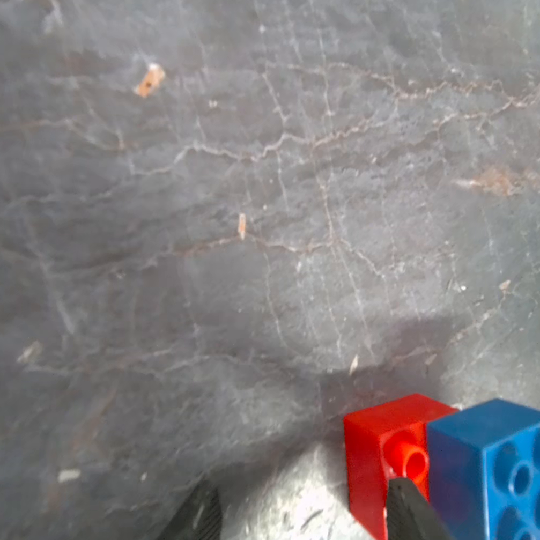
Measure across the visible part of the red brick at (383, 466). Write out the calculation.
Physical span ≈ 2.4 cm
Edges: (346, 454), (427, 481)
Apparent span = sqrt((427 - 346)^2 + (481 - 454)^2) = 85 px
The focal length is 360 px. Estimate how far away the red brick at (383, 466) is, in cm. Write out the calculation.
Distance from the camera = focal length * physical span / apparent span = 360 * 2.4 / 85 = 10.2 cm
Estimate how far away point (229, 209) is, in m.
0.098
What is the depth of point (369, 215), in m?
0.118
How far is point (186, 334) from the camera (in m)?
0.094
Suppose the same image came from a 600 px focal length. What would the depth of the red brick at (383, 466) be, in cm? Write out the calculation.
Distance from the camera = focal length * physical span / apparent span = 600 * 2.4 / 85 = 16.9 cm
